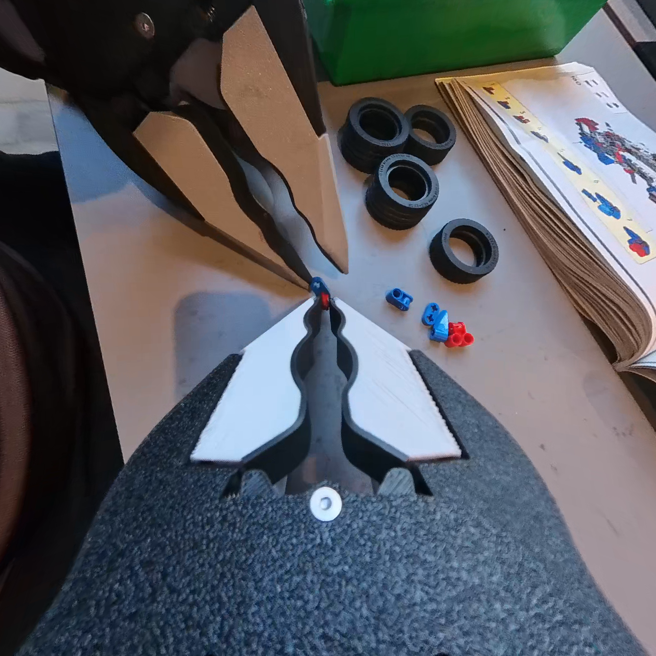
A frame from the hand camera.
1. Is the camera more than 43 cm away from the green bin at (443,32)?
No
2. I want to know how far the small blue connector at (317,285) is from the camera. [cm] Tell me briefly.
Close to 16.2 cm.
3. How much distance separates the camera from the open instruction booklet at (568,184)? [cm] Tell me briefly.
The camera is 19.2 cm from the open instruction booklet at (568,184).
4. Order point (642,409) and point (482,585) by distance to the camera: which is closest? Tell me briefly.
It's point (482,585).
